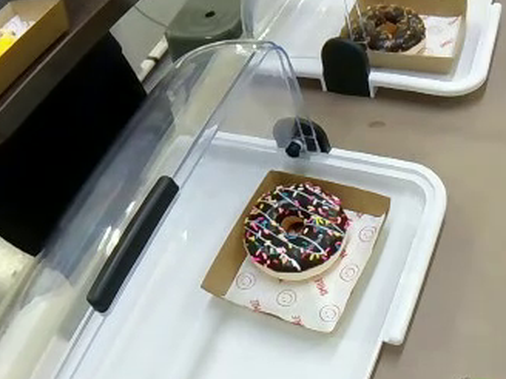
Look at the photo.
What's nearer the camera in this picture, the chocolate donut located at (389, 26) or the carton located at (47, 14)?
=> carton
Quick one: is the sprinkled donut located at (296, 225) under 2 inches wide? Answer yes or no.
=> No
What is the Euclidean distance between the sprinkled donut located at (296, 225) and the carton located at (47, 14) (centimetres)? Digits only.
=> 30.1
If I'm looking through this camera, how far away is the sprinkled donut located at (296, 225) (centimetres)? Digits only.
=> 49.6
